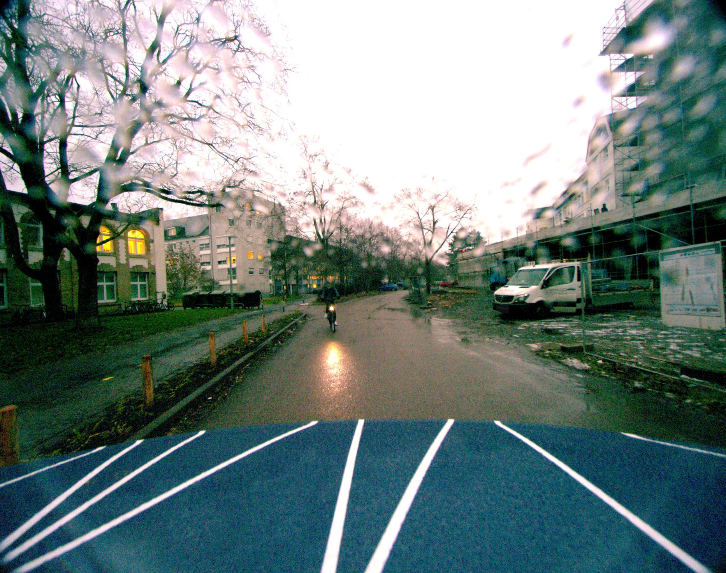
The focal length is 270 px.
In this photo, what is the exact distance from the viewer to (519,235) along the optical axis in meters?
26.6

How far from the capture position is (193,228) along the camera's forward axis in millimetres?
54987

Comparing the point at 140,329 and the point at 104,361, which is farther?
the point at 140,329

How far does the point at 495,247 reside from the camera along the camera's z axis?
32.6 metres

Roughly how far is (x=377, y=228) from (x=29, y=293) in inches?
1169

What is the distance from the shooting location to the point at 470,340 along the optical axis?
25.7 ft

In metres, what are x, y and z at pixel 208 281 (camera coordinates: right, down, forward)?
(-26.76, -0.83, 45.88)

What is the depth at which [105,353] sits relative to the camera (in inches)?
265

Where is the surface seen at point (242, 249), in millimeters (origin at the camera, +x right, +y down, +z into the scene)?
(-22300, -6797, 49140)

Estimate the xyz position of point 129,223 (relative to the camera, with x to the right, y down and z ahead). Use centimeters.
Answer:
(-1519, -409, 1725)

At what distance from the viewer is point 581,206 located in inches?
1921

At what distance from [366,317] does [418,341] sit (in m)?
6.02

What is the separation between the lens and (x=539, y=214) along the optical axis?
70415 mm

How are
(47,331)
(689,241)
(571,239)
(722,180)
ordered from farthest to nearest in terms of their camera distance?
(571,239) → (689,241) → (722,180) → (47,331)

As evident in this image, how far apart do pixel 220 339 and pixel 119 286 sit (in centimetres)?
1842

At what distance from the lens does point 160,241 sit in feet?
74.1

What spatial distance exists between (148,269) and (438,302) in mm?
23487

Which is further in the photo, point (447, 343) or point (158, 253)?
point (158, 253)

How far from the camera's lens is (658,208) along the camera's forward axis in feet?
52.0

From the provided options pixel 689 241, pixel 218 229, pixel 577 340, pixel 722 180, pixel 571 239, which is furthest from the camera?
pixel 218 229

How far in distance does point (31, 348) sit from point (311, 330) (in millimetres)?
7757

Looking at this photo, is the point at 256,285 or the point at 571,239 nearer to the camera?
the point at 571,239

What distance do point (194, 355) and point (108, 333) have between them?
18.2ft
